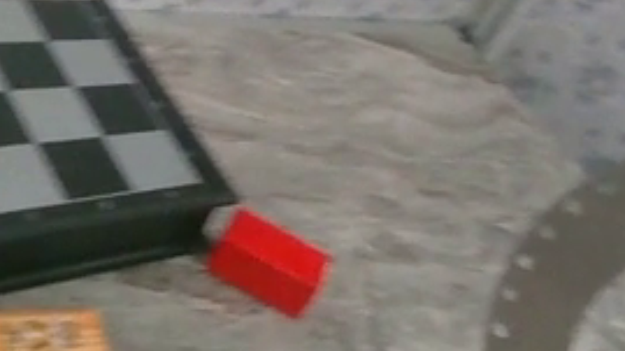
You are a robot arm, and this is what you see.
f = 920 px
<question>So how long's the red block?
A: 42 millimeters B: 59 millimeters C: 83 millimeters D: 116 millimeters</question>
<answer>B: 59 millimeters</answer>
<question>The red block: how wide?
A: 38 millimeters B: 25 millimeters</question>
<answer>A: 38 millimeters</answer>
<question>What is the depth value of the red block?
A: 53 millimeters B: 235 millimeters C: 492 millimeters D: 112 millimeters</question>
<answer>C: 492 millimeters</answer>
